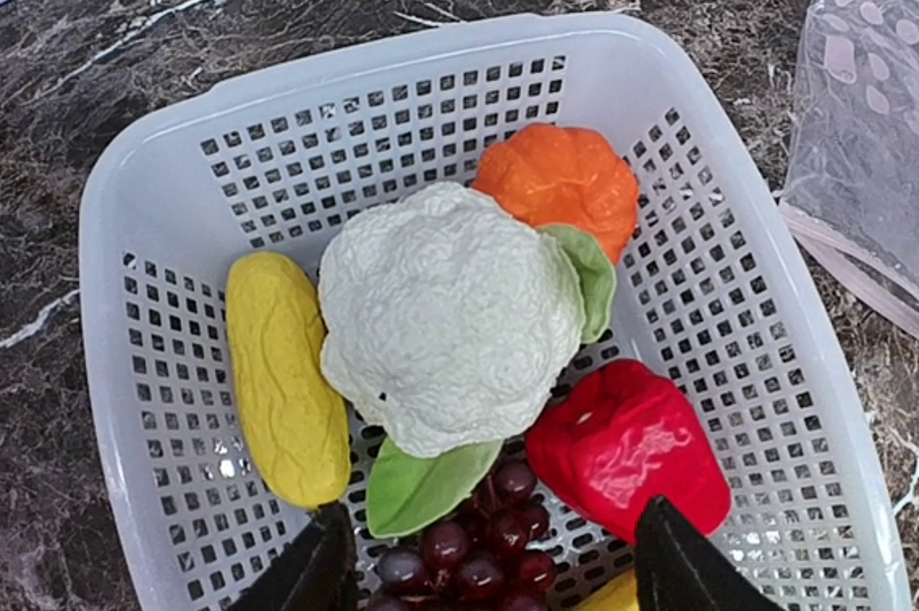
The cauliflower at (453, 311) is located 9.6 cm from the end effector's fingertips.
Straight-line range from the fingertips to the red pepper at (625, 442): 12.0 cm.
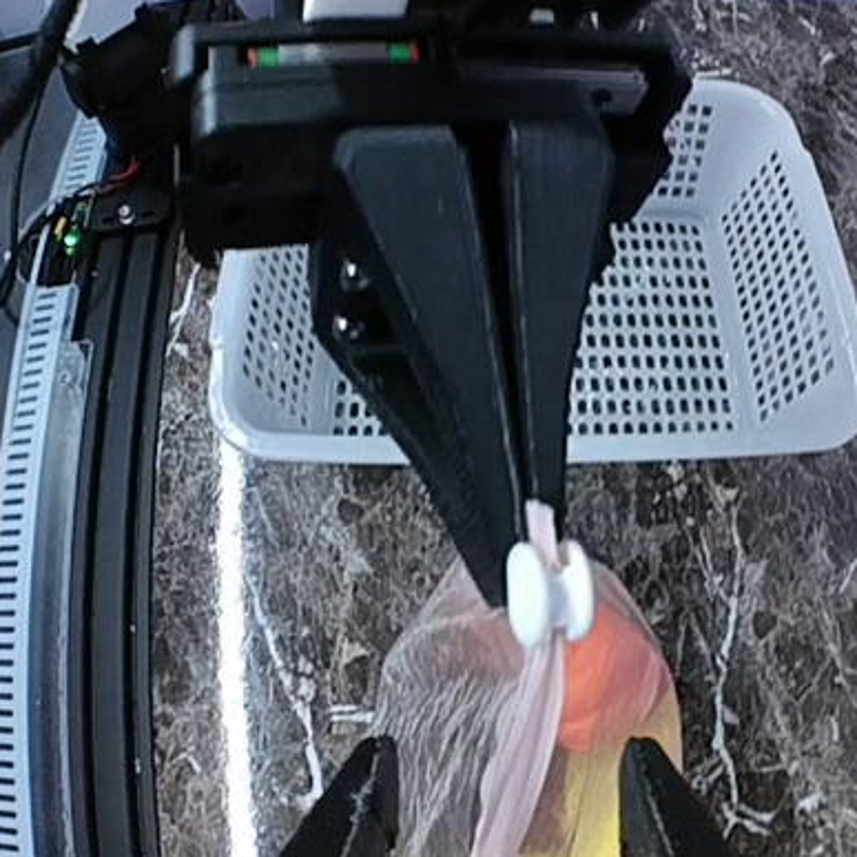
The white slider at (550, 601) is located 2.8 cm from the end effector's fingertips.
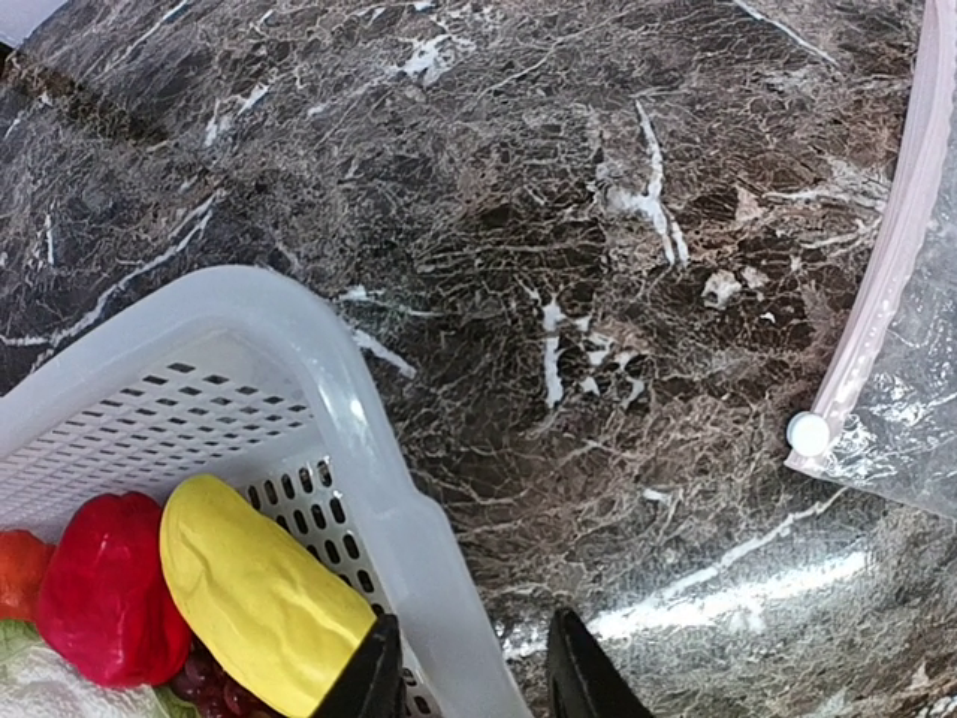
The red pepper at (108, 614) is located 16.9 cm from the end effector's fingertips.
